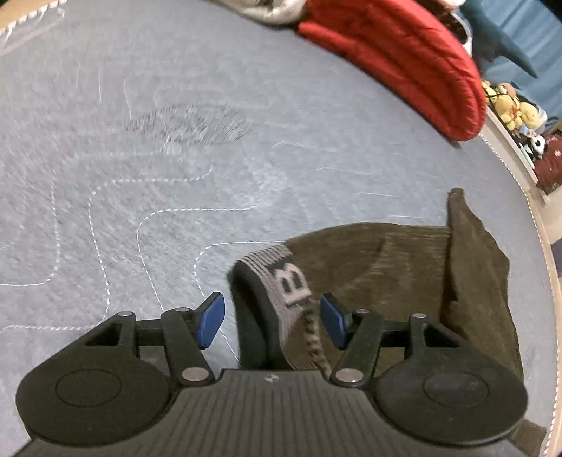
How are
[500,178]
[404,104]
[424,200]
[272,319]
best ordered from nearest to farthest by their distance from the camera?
1. [272,319]
2. [424,200]
3. [404,104]
4. [500,178]

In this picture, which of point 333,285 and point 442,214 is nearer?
point 333,285

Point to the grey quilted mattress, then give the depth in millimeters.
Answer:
(176, 141), 247 millimeters

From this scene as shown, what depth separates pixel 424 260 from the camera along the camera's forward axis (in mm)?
284

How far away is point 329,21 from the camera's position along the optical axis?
0.529 m

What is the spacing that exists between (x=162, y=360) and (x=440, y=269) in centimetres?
32.2

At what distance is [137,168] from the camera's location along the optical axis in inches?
8.49

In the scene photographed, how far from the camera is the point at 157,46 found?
0.318 m

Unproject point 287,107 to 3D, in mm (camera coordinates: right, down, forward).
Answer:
(12, -192, 352)

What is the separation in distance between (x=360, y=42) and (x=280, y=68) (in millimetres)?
338

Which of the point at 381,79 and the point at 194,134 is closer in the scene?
the point at 194,134

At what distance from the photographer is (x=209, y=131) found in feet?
0.889

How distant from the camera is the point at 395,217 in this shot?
1.096 feet

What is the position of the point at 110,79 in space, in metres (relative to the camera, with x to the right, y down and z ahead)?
(-0.226, -0.213, 0.250)

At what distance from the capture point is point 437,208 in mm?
401

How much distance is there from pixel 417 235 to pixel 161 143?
1.039 ft

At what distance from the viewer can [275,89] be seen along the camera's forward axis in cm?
36.7

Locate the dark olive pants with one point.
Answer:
[404,267]

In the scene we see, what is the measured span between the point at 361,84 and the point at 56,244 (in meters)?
0.648
